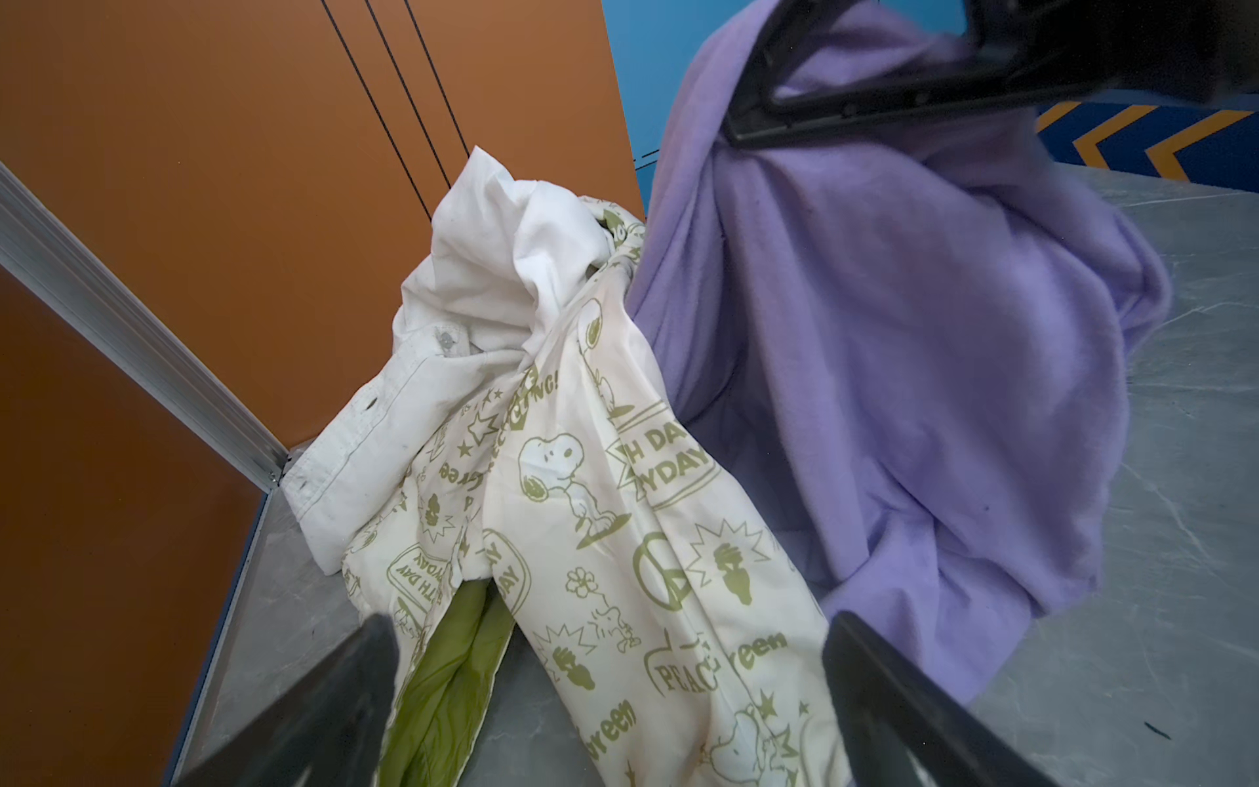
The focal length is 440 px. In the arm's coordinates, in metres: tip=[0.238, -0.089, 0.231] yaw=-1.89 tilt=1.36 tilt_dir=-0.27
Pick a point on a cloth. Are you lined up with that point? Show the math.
Cloth: pixel (557, 490)
Where the gripper would land if lowered vertically: (683, 773)
Offset right in the image ≈ -0.034 m
Offset up in the image ≈ 0.078 m
Image right, in the arm's axes = (cos(yaw), sin(yaw)) = (cos(-1.89), sin(-1.89)) = (-0.314, -0.949)
Image up, in the arm's axes = (-sin(yaw), cos(yaw)) = (0.949, -0.314)
Move = offset right × image right + offset up × image up = -0.034 × (-0.314, -0.949) + 0.078 × (0.949, -0.314) = (0.085, 0.008) m
Goal = tip + move = (0.238, -0.089) + (0.085, 0.008) = (0.323, -0.081) m
Length of the move = √(0.085² + 0.008²) = 0.085 m
Lined up (within 0.02 m)? 0.085 ≥ 0.02, so no
